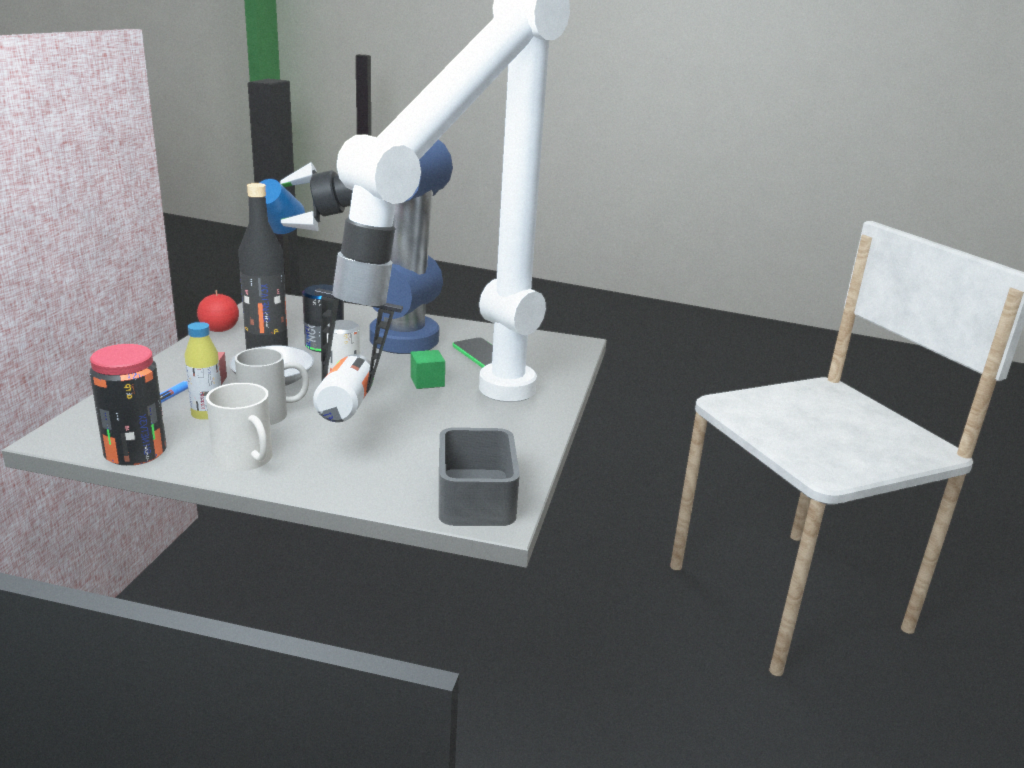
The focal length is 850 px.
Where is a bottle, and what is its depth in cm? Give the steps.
Pixel: (262, 277)
Endpoints: (240, 267), (283, 263)
Size in pixels = sqrt((283 - 240)**2 + (267 - 263)**2) = 43 px
True size ~ 7.3 cm
Distance = focal length * true size / size in pixels = 850 * 7.3 / 43 = 144.3 cm
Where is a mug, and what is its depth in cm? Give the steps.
Pixel: (239, 426)
Endpoints: (236, 383), (242, 470)
Size in pixels = sqrt((242 - 236)**2 + (470 - 383)**2) = 87 px
True size ~ 12.8 cm
Distance = focal length * true size / size in pixels = 850 * 12.8 / 87 = 125.1 cm
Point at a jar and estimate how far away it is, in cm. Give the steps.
Pixel: (128, 404)
Endpoints: (119, 344), (136, 464)
Size in pixels = sqrt((136 - 119)**2 + (464 - 344)**2) = 121 px
True size ~ 16.7 cm
Distance = focal length * true size / size in pixels = 850 * 16.7 / 121 = 117.3 cm
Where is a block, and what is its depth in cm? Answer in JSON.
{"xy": [427, 369], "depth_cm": 145.7}
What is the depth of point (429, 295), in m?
1.61
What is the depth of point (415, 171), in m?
1.11
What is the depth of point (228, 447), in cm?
117.9
